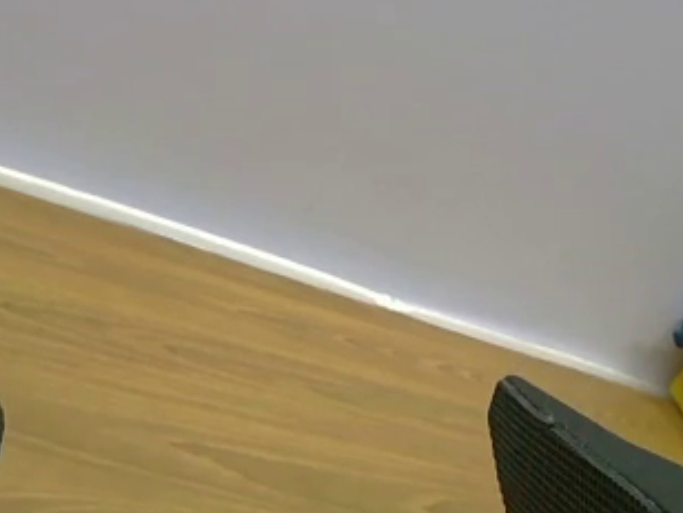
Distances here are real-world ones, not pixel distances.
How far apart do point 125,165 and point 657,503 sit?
677mm

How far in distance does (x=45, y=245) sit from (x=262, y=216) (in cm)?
20.1

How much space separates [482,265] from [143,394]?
1.262 feet

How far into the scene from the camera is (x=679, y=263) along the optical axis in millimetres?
864

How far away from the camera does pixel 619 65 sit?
0.731m

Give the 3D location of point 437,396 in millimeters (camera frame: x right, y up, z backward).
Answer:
(80, -117, -733)

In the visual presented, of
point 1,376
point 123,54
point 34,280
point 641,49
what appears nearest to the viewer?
point 1,376

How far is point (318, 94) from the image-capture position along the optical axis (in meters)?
0.712

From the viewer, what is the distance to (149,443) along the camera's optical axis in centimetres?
53.7

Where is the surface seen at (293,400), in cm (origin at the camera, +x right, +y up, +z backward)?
(-3.6, -10.6, -63.7)

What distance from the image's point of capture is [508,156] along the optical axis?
769 mm

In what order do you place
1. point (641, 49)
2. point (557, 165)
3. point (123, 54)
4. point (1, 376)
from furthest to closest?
point (557, 165), point (641, 49), point (123, 54), point (1, 376)

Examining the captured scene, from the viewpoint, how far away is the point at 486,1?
684 mm

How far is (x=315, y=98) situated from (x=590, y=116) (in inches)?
9.28

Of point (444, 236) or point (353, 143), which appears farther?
point (444, 236)

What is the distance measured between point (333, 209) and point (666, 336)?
0.391 meters

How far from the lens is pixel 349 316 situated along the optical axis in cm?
76.9

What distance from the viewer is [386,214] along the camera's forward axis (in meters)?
0.787

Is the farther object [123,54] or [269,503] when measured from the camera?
[123,54]

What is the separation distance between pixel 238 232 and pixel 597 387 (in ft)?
1.283

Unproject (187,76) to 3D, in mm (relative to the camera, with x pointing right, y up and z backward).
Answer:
(-123, 142, -688)

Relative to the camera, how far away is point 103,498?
0.485 meters
